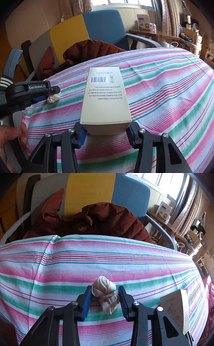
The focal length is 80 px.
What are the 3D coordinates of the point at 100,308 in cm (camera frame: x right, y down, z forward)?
(-0.7, 6.4, 11.2)

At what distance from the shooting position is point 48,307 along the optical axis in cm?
6.2

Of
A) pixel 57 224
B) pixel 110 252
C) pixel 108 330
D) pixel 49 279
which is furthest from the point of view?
pixel 57 224

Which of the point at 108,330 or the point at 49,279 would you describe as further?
the point at 49,279

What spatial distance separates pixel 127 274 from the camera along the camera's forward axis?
160 millimetres

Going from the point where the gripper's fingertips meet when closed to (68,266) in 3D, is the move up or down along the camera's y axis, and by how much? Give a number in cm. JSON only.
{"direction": "up", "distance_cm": 3.3}

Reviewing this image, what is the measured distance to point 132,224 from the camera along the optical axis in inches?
13.20

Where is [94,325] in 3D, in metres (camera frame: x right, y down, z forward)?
(-0.015, 0.086, 0.094)

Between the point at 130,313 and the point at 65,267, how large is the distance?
0.424ft

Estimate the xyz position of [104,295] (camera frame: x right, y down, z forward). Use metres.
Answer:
(-0.001, 0.042, 0.109)

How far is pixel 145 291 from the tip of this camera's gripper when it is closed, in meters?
0.08

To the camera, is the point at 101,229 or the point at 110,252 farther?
the point at 101,229

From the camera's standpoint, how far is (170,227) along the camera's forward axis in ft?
2.07

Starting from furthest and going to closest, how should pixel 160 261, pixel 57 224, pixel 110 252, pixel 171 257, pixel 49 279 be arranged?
pixel 57 224
pixel 171 257
pixel 160 261
pixel 110 252
pixel 49 279

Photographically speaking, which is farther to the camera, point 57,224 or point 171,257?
point 57,224

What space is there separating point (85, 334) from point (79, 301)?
5.7 centimetres

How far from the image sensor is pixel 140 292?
0.14 meters

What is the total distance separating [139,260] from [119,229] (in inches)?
8.46

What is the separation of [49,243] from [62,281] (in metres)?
0.12

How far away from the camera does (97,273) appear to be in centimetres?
14.7

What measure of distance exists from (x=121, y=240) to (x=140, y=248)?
0.202ft

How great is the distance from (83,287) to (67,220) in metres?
0.39

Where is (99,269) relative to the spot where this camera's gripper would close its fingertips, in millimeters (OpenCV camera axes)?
(-10, -28, 23)

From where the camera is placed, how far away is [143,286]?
151 millimetres

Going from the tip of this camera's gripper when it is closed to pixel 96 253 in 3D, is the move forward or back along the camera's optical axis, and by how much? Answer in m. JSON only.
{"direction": "forward", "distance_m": 0.045}

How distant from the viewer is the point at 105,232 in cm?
35.7

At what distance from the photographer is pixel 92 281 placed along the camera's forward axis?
0.14m
